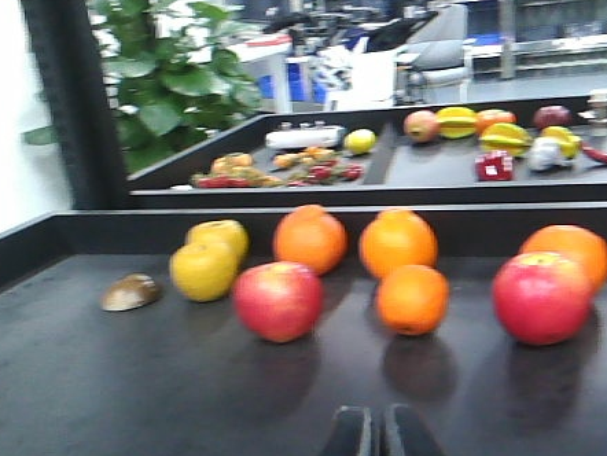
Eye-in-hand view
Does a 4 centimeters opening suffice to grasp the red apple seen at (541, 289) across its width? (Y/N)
N
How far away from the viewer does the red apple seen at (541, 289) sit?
65.4 centimeters
